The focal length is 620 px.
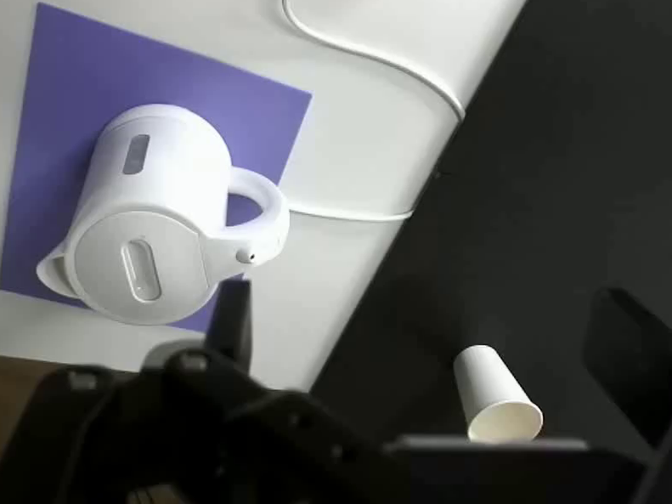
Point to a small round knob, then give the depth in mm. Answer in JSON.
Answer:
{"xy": [244, 255], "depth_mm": 491}

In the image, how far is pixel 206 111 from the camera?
59.8 centimetres

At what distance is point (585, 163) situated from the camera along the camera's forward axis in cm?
68.0

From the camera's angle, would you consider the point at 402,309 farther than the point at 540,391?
No

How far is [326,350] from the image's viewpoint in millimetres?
794

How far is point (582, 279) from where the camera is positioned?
773 mm

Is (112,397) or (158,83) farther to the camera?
(158,83)

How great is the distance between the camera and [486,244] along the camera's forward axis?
724 mm

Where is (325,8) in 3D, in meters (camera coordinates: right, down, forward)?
(-0.010, -0.220, 0.558)

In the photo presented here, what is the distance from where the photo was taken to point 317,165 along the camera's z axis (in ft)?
2.119

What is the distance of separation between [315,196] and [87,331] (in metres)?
0.320

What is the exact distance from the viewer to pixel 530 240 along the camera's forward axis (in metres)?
0.729

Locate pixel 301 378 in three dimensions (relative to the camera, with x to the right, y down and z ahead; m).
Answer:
(-0.046, 0.165, 0.818)

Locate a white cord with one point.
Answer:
(369, 54)

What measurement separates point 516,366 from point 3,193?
0.655 m

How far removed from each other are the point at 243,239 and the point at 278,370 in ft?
1.169

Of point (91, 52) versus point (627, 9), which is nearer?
point (91, 52)

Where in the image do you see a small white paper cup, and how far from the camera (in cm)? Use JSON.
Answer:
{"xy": [488, 390], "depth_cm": 73.3}

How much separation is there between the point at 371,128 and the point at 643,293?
1.388 ft

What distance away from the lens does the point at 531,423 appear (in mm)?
745
